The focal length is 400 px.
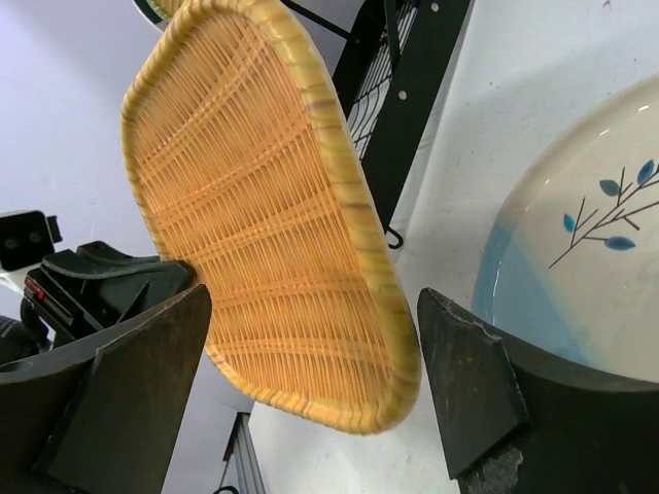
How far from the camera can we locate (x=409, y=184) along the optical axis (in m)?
0.420

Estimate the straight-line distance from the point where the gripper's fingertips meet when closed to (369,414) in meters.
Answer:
0.061

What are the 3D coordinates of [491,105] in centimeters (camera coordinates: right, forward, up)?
(13.3, 32.9, 12.1)

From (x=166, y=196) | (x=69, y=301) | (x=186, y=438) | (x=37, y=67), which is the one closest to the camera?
(x=166, y=196)

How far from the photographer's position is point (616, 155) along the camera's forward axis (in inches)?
8.03

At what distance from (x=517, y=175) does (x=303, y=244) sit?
0.178 meters

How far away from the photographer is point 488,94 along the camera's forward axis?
1.106 feet

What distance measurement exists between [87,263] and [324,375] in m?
0.209

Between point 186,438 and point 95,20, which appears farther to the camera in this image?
point 186,438

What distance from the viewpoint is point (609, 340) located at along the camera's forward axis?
0.181m

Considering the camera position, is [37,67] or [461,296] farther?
[37,67]

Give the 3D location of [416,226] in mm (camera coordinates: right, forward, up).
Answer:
(82, 383, 25)

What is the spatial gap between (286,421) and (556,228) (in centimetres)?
44.3

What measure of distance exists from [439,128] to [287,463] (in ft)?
1.409

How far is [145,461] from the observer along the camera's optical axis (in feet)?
0.326

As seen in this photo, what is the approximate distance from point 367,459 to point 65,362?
319mm

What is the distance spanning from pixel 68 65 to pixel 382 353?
2.337 feet

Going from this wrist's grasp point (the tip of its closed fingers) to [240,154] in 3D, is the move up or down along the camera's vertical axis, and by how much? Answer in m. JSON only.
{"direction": "up", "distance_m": 0.062}

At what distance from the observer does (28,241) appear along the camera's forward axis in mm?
312

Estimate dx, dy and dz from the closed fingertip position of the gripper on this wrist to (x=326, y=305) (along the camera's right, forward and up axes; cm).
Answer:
(0.5, 3.4, -0.7)

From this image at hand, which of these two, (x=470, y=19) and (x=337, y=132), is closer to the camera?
(x=337, y=132)

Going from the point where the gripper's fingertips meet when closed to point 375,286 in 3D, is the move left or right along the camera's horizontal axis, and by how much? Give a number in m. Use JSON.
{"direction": "right", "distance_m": 0.022}

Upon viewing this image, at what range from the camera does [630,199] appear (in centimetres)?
19.1

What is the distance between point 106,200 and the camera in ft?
2.157

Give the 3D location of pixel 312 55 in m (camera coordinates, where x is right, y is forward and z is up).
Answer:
(-0.006, 0.127, 0.063)

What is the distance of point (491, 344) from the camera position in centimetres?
9.0

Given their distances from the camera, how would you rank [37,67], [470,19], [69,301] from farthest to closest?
[37,67]
[470,19]
[69,301]
